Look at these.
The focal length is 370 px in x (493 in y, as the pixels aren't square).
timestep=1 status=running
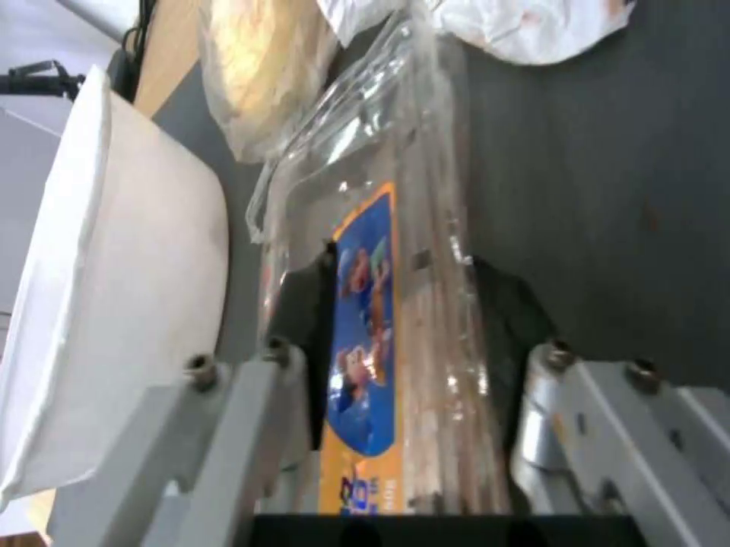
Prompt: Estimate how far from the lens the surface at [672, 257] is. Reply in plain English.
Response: Estimated at 102 mm.

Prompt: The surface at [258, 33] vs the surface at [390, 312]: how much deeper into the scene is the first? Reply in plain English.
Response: About 74 mm.

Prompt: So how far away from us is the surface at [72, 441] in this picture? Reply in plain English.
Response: The surface at [72, 441] sits about 208 mm away.

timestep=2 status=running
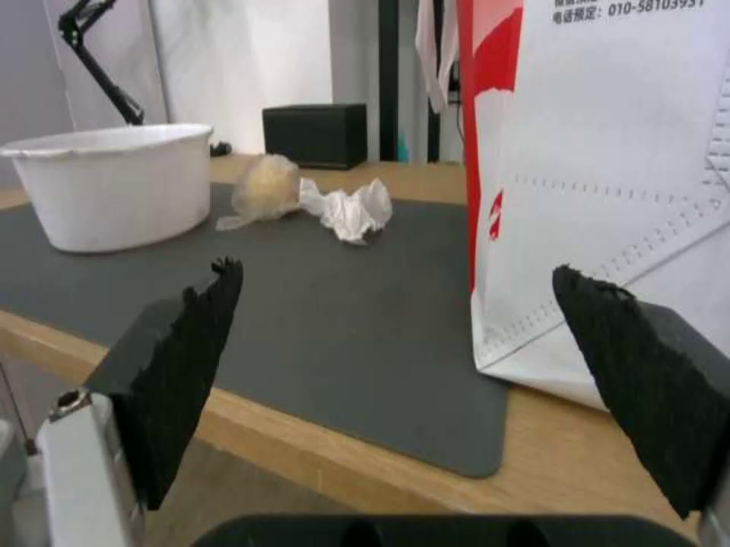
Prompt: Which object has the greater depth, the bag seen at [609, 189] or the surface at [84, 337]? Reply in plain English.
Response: The surface at [84, 337], by depth.

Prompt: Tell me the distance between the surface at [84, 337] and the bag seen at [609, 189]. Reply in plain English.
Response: About 375 mm, straight-line.

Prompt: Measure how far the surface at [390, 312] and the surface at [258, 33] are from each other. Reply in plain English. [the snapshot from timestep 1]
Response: That's roughly 151 mm.

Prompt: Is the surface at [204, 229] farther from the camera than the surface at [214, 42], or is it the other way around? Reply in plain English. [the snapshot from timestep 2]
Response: I think the surface at [214, 42].

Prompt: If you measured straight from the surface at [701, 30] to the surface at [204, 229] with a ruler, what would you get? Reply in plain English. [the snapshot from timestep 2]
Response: ~499 mm

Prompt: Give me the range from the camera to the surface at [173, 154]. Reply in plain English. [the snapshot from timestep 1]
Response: Close to 262 mm.

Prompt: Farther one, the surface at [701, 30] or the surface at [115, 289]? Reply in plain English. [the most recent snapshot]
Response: The surface at [115, 289] is the more distant one.

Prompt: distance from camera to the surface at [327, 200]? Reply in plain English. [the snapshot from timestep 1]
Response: Approximately 175 mm.

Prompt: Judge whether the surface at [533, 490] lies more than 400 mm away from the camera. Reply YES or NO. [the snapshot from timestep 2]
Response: NO

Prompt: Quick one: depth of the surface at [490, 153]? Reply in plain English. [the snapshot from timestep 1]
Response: The surface at [490, 153] sits about 140 mm away.

